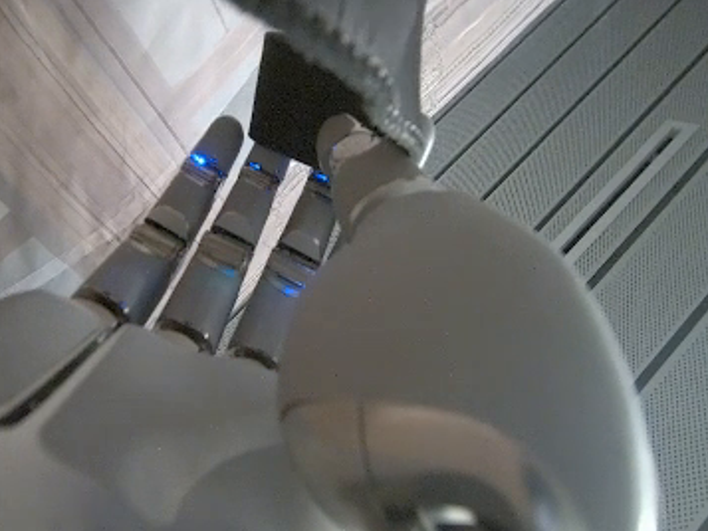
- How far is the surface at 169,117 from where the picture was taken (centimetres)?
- The depth is 40.1 centimetres.
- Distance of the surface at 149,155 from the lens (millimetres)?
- Roughly 402 millimetres.
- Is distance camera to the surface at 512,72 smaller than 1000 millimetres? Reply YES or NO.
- NO
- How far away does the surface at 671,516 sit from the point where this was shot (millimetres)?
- 974 millimetres.
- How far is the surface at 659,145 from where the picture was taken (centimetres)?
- Somewhere near 148.3 centimetres.
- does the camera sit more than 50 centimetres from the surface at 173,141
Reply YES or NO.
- NO
